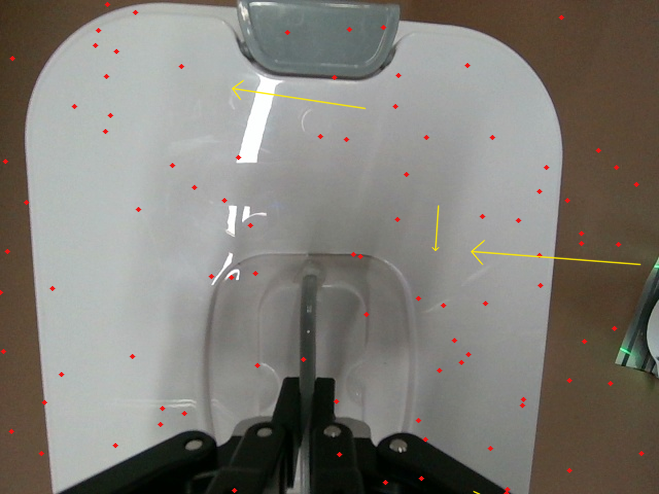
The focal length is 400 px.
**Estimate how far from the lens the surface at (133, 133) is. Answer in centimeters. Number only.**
16.5

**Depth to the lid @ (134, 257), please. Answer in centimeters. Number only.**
17.8

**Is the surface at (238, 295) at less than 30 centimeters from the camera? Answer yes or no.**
yes

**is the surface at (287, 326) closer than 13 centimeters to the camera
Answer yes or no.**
no

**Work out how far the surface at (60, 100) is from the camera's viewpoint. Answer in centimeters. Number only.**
15.2

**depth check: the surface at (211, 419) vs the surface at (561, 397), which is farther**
surface at (561, 397)

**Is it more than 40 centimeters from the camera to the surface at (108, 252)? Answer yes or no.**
no

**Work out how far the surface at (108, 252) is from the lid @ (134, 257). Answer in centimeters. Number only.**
1.0

